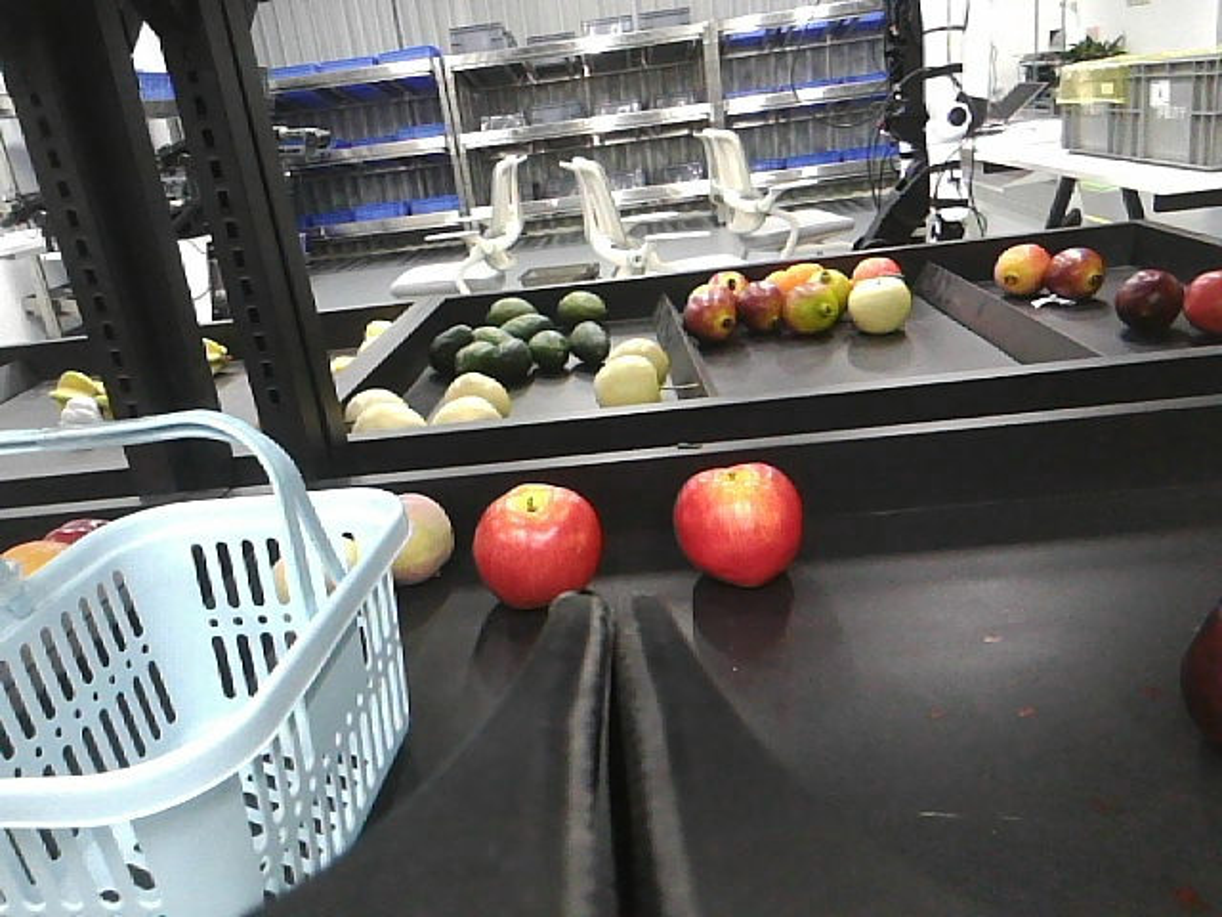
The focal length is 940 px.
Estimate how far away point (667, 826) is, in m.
0.070
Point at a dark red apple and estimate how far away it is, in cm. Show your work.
Pixel: (1152, 295)
Edges: (1148, 270), (1148, 331)
Span in the image = 331 - 270 = 61 px
Physical span: about 7.4 cm
Depth = focal length * physical span / span in the image = 940 * 7.4 / 61 = 114.0 cm
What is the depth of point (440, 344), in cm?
135.2
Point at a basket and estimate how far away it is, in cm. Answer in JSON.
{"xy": [205, 711], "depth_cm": 62.0}
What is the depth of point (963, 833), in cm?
46.1
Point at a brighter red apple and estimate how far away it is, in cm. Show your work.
Pixel: (739, 511)
Edges: (674, 524), (802, 524)
Span in the image = 802 - 674 = 128 px
Physical span: about 9.5 cm
Depth = focal length * physical span / span in the image = 940 * 9.5 / 128 = 69.8 cm
